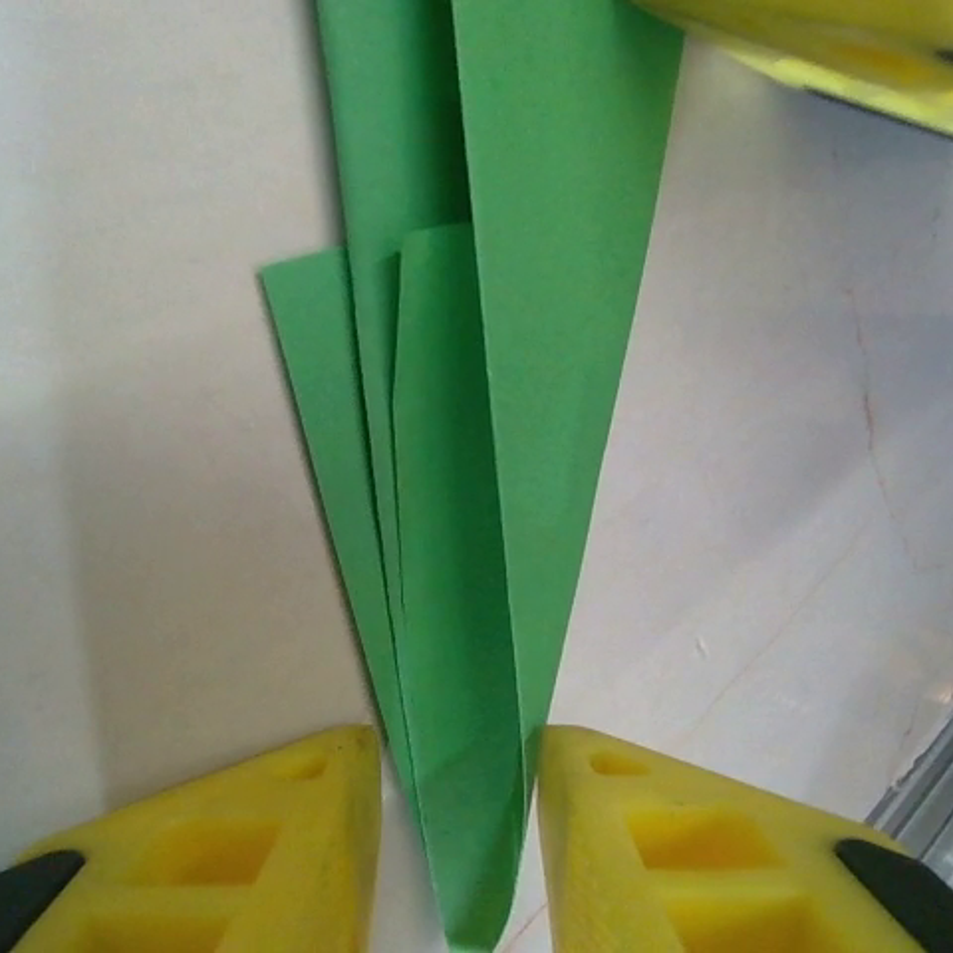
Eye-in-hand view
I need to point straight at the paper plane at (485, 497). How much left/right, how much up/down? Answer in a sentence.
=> The lateral and vertical move bringing the gripper in line with the paper plane at (485, 497) is 0 centimeters right and 3 centimeters up.
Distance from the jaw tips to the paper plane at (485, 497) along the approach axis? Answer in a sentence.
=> The forward distance from the fingertips along the gripper's axis to the paper plane at (485, 497) is 1 centimeter.
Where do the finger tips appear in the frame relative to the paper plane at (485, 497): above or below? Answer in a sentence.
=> In the frame, the finger tips are below the paper plane at (485, 497).
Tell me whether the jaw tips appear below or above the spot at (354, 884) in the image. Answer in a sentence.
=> In the image, the jaw tips are above the spot at (354, 884).
